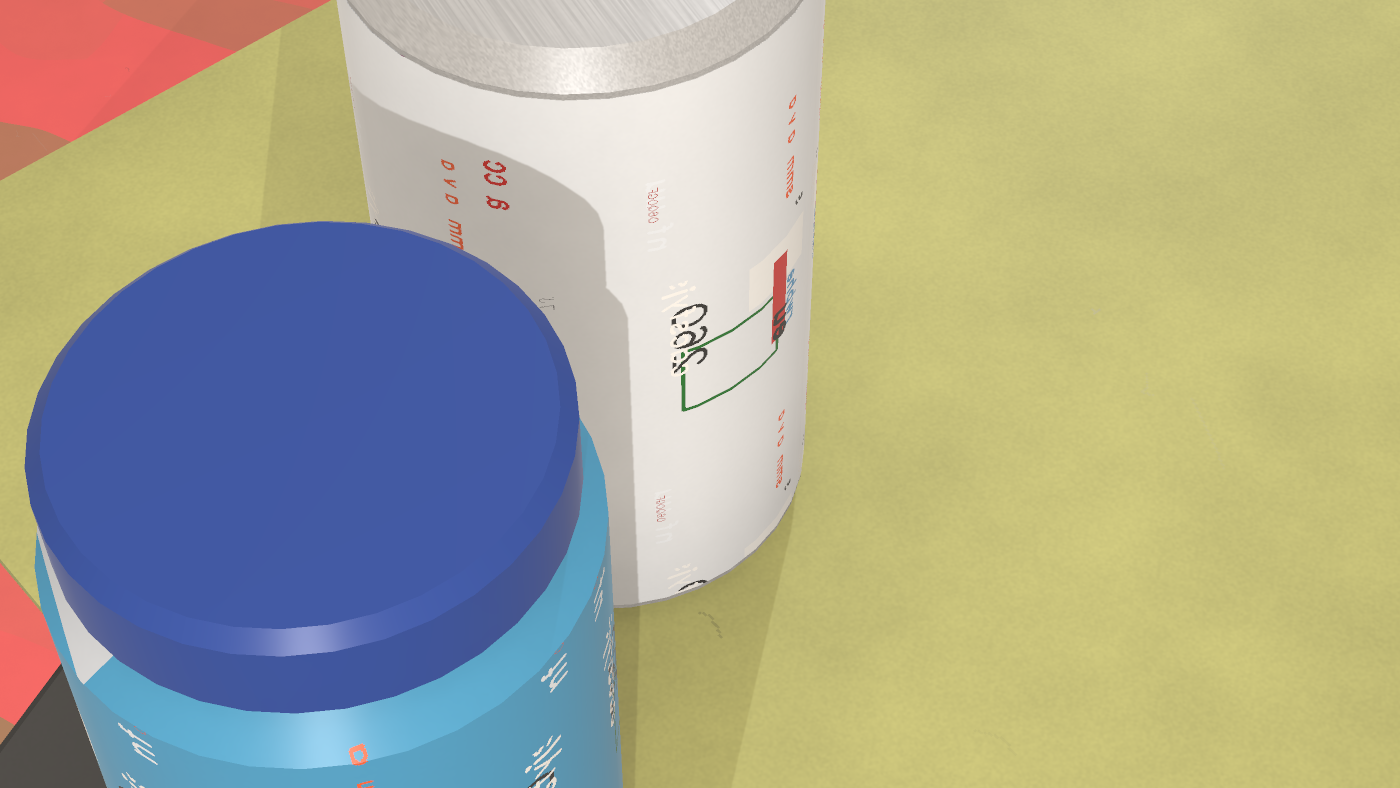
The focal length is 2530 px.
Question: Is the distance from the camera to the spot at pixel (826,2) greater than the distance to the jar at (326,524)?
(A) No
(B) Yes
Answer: B

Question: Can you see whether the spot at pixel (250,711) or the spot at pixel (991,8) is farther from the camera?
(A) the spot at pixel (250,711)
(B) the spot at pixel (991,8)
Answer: B

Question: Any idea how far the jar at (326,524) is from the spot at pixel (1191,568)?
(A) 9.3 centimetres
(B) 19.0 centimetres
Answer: B

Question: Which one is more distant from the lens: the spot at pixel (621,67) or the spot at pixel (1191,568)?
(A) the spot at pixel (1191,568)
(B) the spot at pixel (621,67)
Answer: A

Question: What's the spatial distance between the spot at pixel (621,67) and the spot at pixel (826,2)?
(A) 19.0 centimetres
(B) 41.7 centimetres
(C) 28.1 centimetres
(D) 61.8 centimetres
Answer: A

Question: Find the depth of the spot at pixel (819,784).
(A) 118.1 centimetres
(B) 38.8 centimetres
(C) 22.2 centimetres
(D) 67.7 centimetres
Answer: B

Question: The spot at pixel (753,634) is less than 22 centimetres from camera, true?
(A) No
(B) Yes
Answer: A

